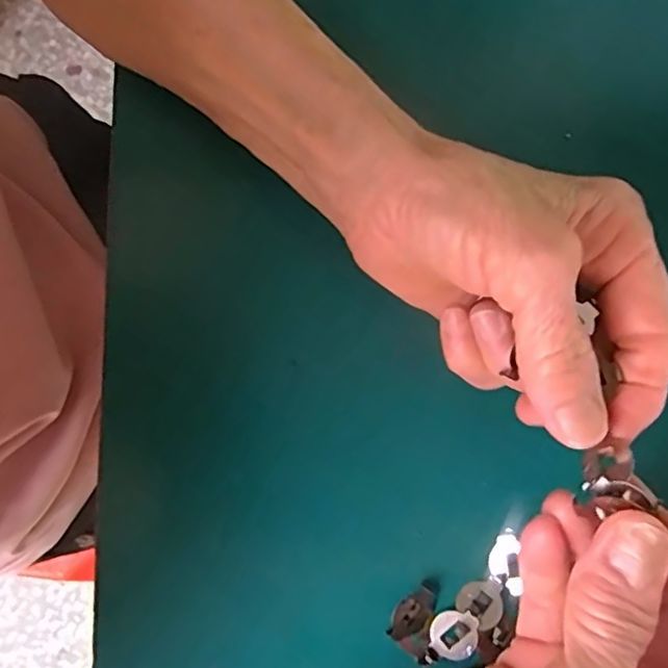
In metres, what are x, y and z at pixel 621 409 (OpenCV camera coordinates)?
(0.088, 0.023, 0.197)

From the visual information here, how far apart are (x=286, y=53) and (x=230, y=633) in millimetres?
209

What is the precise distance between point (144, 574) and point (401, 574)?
98 millimetres

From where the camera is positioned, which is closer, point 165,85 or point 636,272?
point 636,272

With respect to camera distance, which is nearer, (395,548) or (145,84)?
(395,548)

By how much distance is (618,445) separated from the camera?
7.64 inches

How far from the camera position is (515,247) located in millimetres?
181

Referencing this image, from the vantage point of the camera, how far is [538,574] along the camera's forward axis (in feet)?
0.659

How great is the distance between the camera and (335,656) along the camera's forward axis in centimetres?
23.8

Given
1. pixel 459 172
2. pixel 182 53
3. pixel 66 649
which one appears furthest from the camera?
pixel 66 649

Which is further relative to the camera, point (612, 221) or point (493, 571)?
point (493, 571)

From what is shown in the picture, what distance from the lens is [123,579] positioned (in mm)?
245

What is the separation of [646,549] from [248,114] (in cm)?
18.8

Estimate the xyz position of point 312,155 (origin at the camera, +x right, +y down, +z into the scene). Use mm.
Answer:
(-7, -61, 219)

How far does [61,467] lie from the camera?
0.360 m

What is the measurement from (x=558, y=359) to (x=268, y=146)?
127 millimetres

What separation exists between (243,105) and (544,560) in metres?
0.183

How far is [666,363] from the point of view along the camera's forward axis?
197mm

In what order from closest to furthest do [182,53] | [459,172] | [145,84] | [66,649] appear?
[459,172] < [182,53] < [145,84] < [66,649]

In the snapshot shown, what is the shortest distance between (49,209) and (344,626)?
279 millimetres

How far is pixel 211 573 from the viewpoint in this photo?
24.7cm

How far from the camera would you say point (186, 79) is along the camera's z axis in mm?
242

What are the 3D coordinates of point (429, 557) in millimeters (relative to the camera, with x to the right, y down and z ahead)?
(36, 85, 245)
